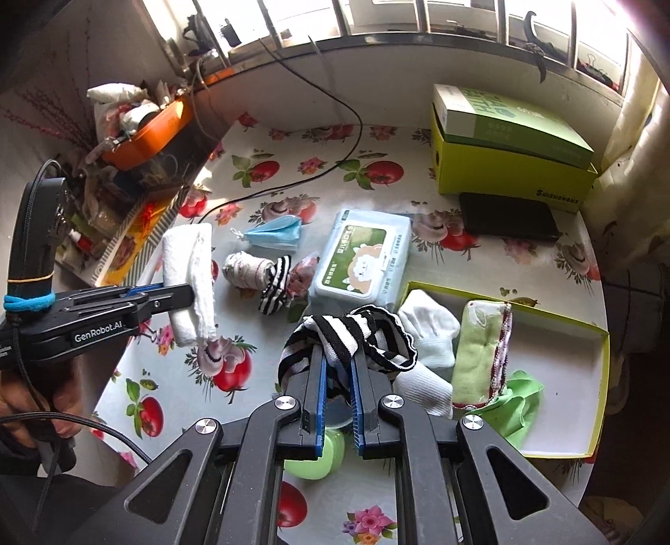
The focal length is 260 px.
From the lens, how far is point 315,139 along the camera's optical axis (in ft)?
1.661

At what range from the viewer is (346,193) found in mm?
401

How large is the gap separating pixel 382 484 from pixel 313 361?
0.697 ft

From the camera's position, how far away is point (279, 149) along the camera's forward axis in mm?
515

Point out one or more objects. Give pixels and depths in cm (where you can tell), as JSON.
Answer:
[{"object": "lidded tub", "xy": [323, 457]}, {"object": "tray", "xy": [603, 377]}, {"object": "desk", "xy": [419, 143], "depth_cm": 43.4}, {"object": "striped sock", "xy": [356, 336], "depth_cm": 11.1}]

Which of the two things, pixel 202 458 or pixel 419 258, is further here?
pixel 419 258

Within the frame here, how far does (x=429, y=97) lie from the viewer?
1.204 feet

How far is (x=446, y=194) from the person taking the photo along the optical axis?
35.9cm

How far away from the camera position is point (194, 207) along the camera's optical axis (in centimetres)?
45.7

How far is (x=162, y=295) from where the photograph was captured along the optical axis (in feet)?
0.534

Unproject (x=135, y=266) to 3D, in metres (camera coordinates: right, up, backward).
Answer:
(-0.429, 0.039, -0.431)

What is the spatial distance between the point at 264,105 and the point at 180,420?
638mm

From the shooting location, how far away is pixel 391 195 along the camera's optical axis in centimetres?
37.9

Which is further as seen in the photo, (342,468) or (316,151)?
(316,151)

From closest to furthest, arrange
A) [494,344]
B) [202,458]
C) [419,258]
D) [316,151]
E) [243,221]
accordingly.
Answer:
[202,458] < [494,344] < [419,258] < [243,221] < [316,151]

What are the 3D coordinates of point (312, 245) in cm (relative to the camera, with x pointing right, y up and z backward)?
(-3.2, 5.7, -36.5)

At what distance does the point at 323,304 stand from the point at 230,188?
379 millimetres

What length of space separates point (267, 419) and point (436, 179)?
41.1 cm
